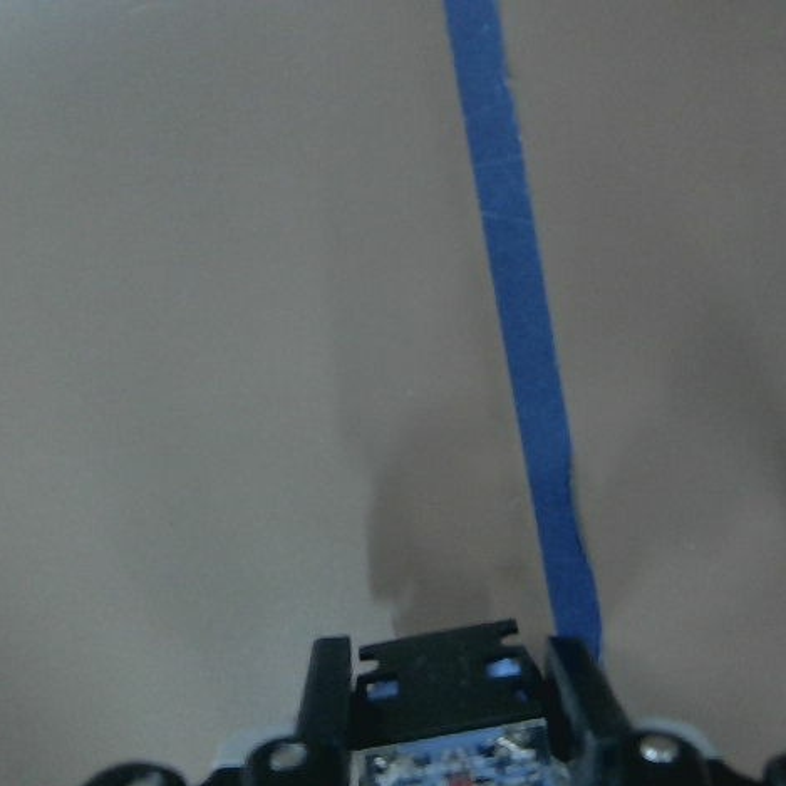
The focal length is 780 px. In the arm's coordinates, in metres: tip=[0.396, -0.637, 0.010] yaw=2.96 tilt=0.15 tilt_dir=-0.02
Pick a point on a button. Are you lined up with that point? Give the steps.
Button: pixel (449, 763)
Going straight down, the gripper lands at: (448, 685)
Offset right in the picture ≈ 0.002 m
Offset up in the picture ≈ -0.002 m
Picture right, in the arm's axes = (cos(yaw), sin(yaw)) = (cos(2.96), sin(2.96)) = (-0.984, 0.181)
Picture up, in the arm's axes = (-sin(yaw), cos(yaw)) = (-0.181, -0.984)
Move = offset right · picture right + offset up · picture up = 0.002 · (-0.984, 0.181) + (-0.002) · (-0.181, -0.984) = (-0.002, 0.002) m
New position = tip + move = (0.396, -0.637) + (-0.002, 0.002) = (0.394, -0.635) m
Length of the move = √((-0.002)² + 0.002²) = 0.003 m
Lined up (within 0.02 m)? 0.003 < 0.02, so yes
